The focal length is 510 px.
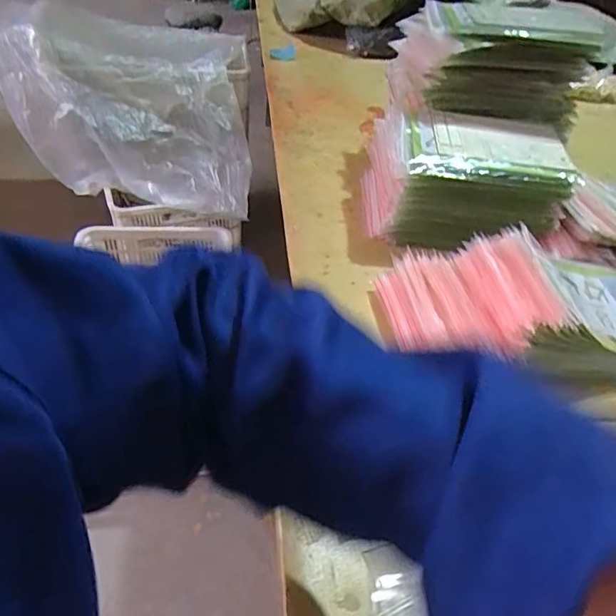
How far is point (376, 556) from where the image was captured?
37.5cm

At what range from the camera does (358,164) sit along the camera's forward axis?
2.696 ft

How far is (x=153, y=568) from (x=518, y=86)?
110.0 centimetres

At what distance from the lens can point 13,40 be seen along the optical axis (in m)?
1.312

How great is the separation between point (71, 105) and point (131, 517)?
1040 mm

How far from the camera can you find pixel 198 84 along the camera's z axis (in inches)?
54.93

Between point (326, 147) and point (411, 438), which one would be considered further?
point (326, 147)

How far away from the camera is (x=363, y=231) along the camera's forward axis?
701 mm

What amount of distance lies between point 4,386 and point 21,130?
152.8 cm

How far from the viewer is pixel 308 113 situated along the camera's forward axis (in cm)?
101.2

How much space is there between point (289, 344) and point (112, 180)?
1395mm

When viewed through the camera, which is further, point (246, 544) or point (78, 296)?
point (246, 544)

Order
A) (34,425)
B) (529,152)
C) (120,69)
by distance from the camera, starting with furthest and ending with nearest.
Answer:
(120,69) > (529,152) > (34,425)

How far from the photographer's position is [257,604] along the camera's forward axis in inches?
38.91

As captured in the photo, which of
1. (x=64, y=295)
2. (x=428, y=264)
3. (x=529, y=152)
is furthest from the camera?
(x=529, y=152)

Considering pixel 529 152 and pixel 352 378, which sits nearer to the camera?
pixel 352 378

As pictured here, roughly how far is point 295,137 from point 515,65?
0.391m

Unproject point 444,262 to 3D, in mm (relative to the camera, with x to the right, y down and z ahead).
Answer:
(162, -54, 601)

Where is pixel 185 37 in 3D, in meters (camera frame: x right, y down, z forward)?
(-0.408, -0.902, 1.685)

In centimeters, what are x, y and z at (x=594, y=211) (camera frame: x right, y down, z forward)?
(36.6, -12.3, 64.5)

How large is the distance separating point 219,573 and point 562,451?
1.021 m

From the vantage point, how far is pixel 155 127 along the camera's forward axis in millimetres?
1409

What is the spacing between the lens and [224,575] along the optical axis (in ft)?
3.363
